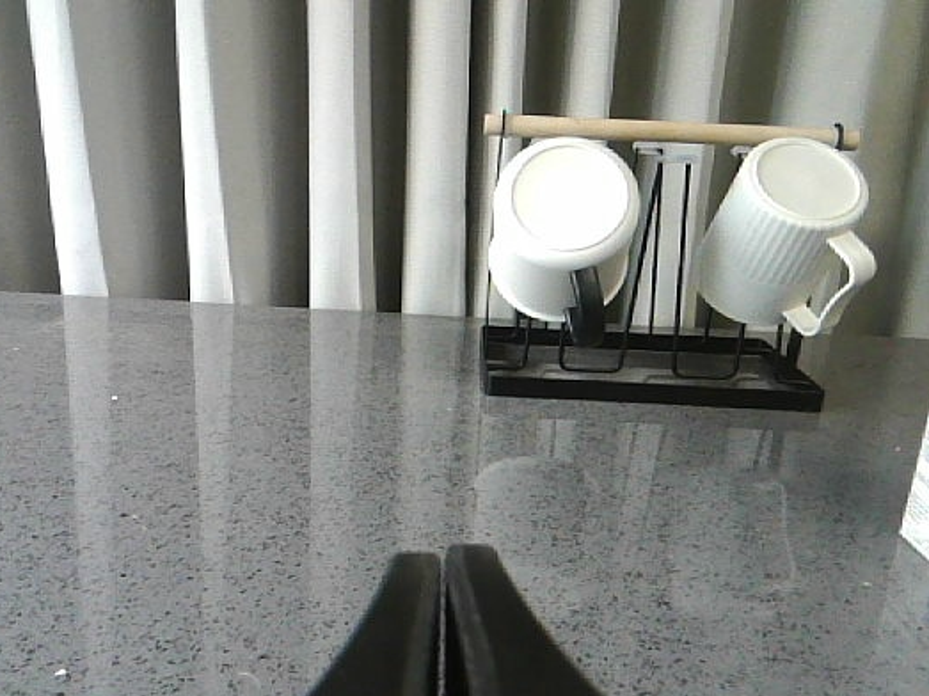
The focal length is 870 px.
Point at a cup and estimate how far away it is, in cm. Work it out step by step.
Pixel: (793, 205)
Endpoints: (753, 322), (840, 155)
Apparent size = √((840 − 753)² + (322 − 155)²) = 188 px
True size ≈ 11.3 cm
Distance from the camera = focal length × true size / apparent size = 870 × 11.3 / 188 = 52.3 cm
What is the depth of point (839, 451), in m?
0.509
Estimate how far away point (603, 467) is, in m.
0.473
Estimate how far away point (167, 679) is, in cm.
29.6
